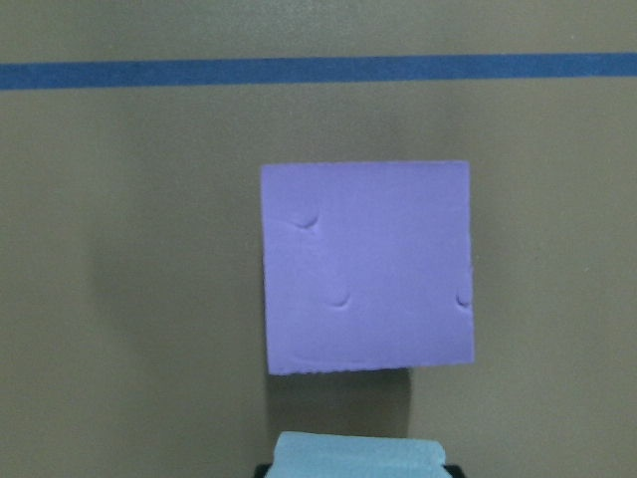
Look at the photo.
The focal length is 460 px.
Prompt: So how far is pixel <441, 463> from pixel <357, 189> in metres? Answer in JSON.
Response: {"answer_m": 0.089}

Prompt: Kindly provide the distance between pixel <144, 344> and pixel <118, 240>. Report lengths in metres. Answer in JSON.
Response: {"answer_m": 0.044}

Prompt: At which pixel can you see a purple block, and how far away, in metres? Answer in JSON.
Response: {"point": [366, 264], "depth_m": 0.134}

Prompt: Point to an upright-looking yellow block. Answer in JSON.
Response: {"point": null}

